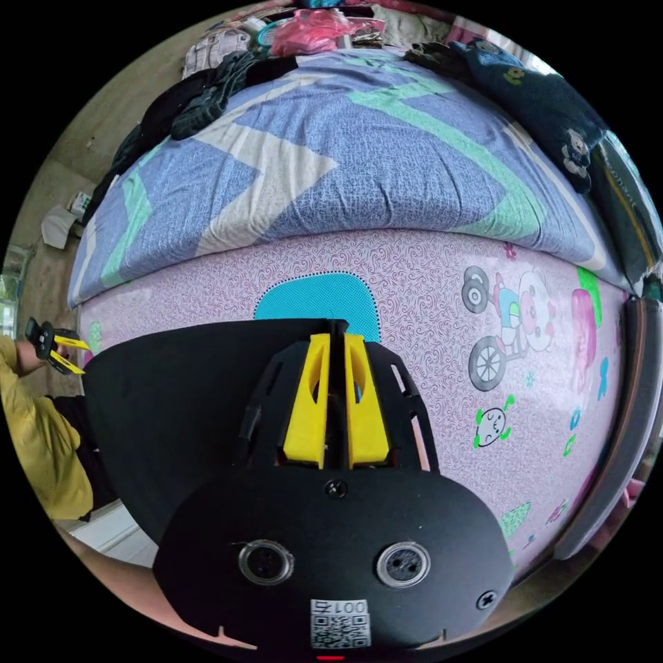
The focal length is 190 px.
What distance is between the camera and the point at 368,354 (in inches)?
3.90

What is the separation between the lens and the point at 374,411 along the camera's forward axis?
0.072 metres

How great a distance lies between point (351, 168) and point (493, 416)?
0.964 ft

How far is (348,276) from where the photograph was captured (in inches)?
6.89

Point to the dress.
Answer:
[186, 400]

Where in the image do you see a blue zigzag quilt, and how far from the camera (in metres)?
(359, 173), 0.149 metres

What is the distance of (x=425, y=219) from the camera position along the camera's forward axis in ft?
0.532

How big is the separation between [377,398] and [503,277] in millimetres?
209

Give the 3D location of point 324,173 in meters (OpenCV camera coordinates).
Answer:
(-0.008, -0.162, 0.151)

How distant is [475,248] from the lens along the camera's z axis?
6.51 inches

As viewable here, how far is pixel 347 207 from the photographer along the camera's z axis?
15.6 centimetres

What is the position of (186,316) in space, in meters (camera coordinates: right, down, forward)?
(-0.168, -0.024, 0.186)

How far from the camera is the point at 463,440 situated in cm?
15.5

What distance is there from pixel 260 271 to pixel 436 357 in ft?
0.621

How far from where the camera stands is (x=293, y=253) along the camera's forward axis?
0.601ft

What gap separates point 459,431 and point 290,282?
0.225 m
